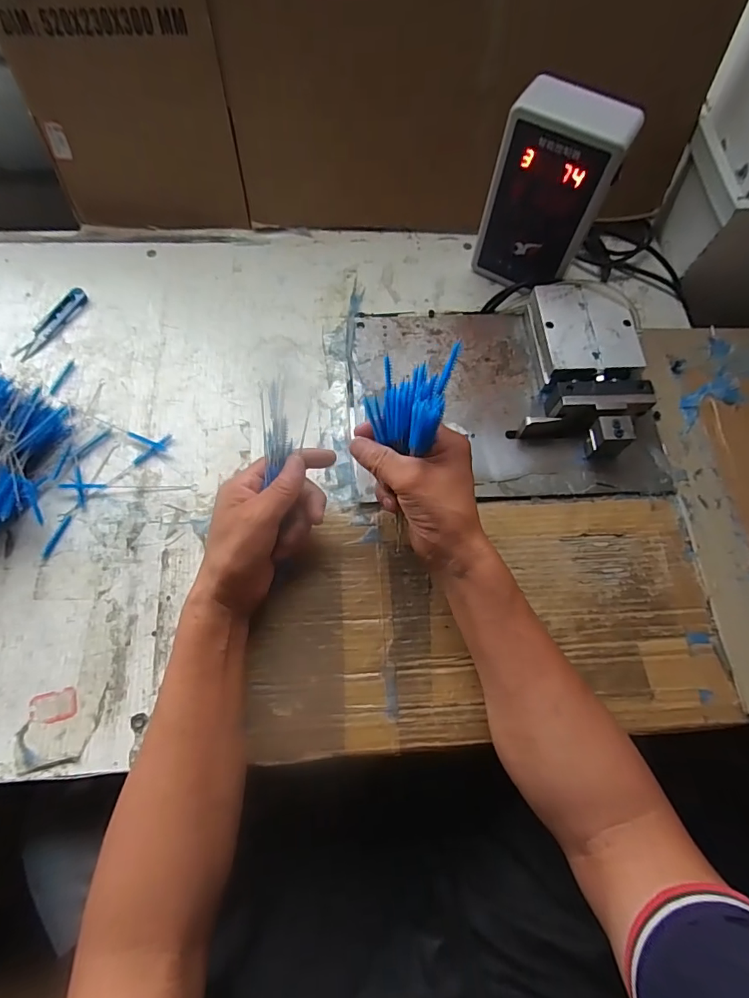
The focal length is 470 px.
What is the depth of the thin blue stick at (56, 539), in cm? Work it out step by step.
Edges: (72, 512), (43, 559)
Physical size: about 5.1 cm
Apparent size = sqrt((72 - 43)^2 + (559 - 512)^2) = 55 px
Distance = focal length * physical size / apparent size = 470 * 5.1 / 55 = 43.6 cm
